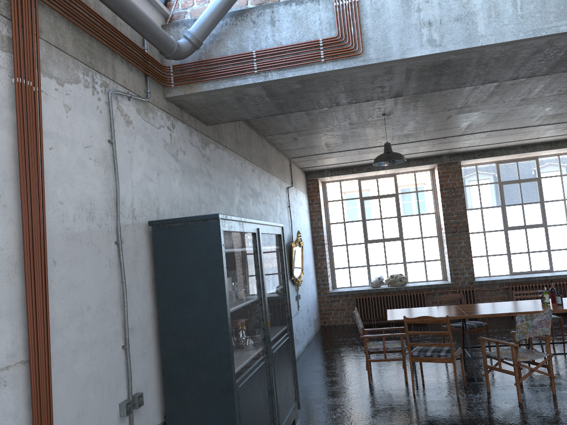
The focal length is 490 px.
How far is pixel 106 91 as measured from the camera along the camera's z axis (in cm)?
342

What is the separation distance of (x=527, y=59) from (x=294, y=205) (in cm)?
655

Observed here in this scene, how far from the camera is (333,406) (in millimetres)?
6073

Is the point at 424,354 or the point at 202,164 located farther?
the point at 424,354

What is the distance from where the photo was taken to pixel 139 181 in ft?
12.3

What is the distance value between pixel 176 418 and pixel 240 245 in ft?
4.68

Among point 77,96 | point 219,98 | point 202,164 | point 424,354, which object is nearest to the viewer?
point 77,96

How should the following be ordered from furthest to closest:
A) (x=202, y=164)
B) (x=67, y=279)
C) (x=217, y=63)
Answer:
1. (x=202, y=164)
2. (x=217, y=63)
3. (x=67, y=279)

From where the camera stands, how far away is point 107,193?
3286 mm

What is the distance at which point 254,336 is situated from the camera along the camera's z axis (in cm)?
436

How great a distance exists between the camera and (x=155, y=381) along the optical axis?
3.67m

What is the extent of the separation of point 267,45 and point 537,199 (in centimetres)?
1029

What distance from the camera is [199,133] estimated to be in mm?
5151

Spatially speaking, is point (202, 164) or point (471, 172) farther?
point (471, 172)

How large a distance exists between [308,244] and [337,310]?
189cm

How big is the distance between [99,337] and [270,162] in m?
5.76

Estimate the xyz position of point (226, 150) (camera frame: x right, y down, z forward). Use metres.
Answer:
(-0.70, -0.76, 6.02)

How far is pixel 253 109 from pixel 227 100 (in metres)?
0.41

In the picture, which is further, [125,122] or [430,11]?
[430,11]

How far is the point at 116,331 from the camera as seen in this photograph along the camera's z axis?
127 inches

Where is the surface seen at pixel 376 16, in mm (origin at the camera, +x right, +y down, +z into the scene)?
(764, -1608, 4022)

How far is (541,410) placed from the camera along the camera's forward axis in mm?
5299

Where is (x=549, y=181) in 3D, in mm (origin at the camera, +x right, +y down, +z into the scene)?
(6566, -772, 12119)
